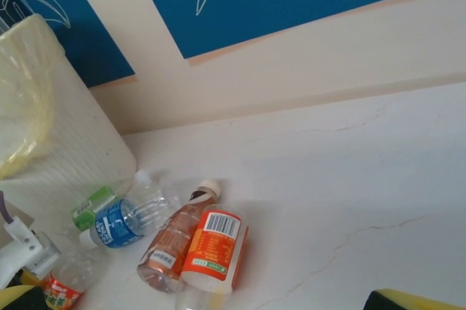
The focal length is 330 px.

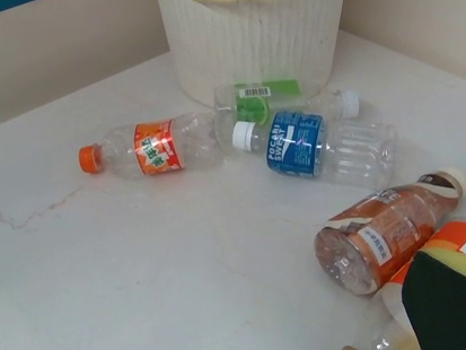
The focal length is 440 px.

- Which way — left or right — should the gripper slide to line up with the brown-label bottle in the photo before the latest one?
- Left.
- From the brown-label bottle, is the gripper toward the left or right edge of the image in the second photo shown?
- Left.
